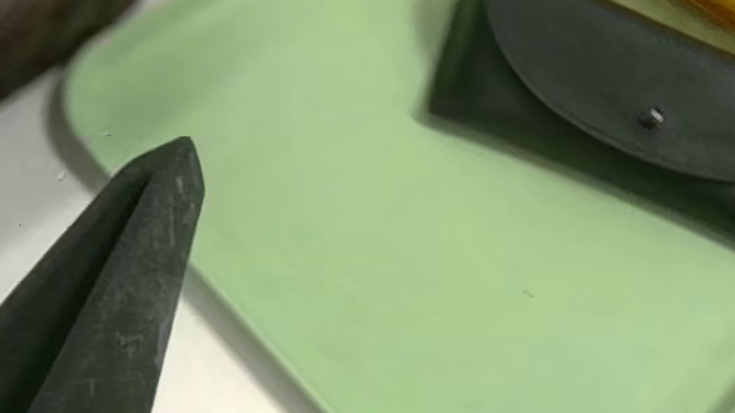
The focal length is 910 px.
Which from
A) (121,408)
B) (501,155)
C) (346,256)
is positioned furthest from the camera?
(501,155)

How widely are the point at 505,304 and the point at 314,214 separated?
80 millimetres

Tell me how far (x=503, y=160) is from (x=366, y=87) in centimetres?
6.4

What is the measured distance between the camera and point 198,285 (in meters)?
0.336

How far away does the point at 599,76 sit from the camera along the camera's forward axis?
0.346m

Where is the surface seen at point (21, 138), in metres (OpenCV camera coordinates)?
(-0.127, -0.025, 0.353)

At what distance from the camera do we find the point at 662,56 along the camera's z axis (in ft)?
1.146

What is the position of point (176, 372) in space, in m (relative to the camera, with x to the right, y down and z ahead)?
(-0.064, 0.057, 0.322)

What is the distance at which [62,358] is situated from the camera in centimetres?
8.4

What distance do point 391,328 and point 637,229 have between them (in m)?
0.109

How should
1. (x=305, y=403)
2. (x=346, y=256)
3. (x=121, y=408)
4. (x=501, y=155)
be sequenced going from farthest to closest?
(x=501, y=155) → (x=346, y=256) → (x=305, y=403) → (x=121, y=408)

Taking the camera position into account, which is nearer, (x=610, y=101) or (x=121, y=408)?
(x=121, y=408)

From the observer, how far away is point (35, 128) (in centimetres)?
35.5

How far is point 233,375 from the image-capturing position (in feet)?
1.059

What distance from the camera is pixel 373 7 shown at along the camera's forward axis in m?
0.392

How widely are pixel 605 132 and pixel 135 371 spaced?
0.897 feet

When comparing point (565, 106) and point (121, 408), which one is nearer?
point (121, 408)

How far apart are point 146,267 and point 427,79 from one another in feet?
0.942

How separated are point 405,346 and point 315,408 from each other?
1.52 inches

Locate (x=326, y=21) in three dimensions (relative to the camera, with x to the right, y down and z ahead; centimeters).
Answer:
(-1.6, -7.8, 38.7)

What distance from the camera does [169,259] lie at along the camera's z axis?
0.367 ft

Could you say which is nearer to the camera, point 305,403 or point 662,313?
point 305,403

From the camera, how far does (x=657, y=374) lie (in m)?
0.334
